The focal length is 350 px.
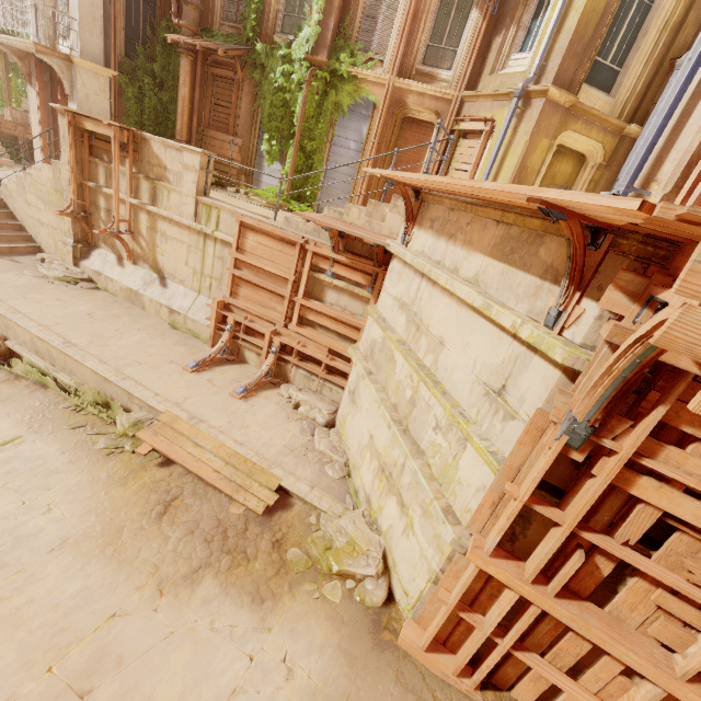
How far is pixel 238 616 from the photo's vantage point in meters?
4.28

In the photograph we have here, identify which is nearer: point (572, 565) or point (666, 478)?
point (666, 478)

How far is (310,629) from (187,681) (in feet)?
4.45

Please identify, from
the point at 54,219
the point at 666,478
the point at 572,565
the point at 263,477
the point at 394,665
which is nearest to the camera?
the point at 666,478

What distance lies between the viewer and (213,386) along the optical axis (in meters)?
7.97

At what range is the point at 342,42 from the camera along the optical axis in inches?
444

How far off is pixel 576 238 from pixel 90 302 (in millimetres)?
11500

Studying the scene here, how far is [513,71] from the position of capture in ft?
31.9

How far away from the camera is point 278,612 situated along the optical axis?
4.40 meters

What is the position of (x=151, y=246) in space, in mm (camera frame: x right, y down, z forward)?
(-5667, -2951, 9992)

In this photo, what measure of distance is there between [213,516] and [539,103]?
1149cm

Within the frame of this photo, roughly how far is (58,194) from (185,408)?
902cm

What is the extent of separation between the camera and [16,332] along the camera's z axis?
8258mm

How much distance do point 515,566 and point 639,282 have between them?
8.69 ft

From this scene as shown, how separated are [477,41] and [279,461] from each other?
1277 centimetres

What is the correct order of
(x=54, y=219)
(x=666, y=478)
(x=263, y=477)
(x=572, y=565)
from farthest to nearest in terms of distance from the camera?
(x=54, y=219)
(x=263, y=477)
(x=572, y=565)
(x=666, y=478)

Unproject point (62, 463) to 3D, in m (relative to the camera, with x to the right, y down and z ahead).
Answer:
(-4.98, 1.96, 6.07)

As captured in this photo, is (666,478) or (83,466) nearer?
(666,478)

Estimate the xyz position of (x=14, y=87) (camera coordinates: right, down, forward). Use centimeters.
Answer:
(-1824, -1431, 1905)

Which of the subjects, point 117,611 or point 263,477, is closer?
point 117,611

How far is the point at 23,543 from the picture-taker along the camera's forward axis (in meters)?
4.67

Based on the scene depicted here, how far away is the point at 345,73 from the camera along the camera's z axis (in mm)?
11383

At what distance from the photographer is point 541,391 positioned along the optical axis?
3.10 meters
